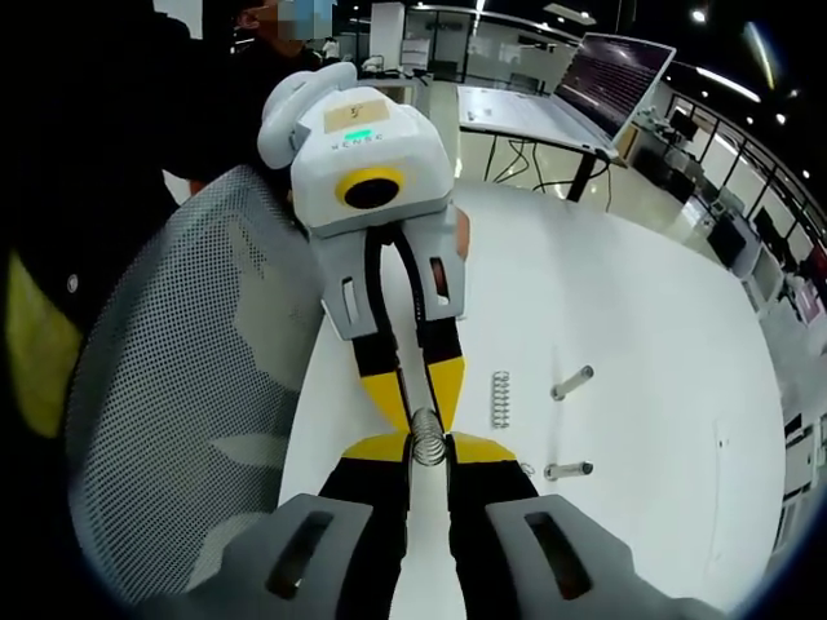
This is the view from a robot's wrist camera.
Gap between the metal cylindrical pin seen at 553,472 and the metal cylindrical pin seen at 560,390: 6.2 centimeters
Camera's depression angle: 55 degrees
